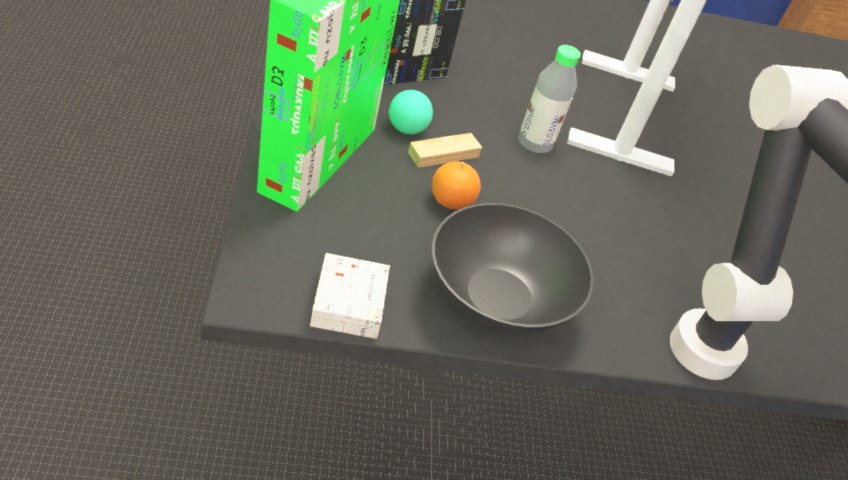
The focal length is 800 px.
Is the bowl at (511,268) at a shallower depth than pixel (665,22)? yes
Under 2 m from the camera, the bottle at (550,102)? yes
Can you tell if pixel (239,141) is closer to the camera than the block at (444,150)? no
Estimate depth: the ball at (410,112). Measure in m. 1.08
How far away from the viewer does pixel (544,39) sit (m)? 1.38
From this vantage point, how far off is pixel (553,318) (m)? 0.90
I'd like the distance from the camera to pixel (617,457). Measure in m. 1.75
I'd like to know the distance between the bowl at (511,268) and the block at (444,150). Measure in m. 0.21
